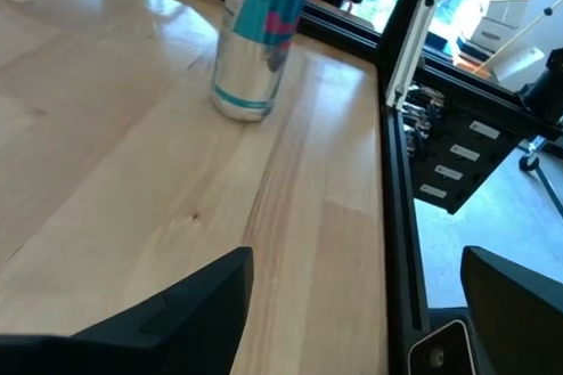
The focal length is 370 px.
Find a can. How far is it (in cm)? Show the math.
Position in the image: (263, 10)
Edge pixels: (218, 45), (286, 56)
Span in the image = sqrt((286 - 218)^2 + (56 - 45)^2) = 69 px
Actual span ≈ 5.0 cm
Depth = focal length * actual span / span in the image = 370 * 5.0 / 69 = 26.8 cm
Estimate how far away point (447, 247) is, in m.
1.557
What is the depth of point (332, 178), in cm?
29.0
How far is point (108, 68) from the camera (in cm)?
28.3
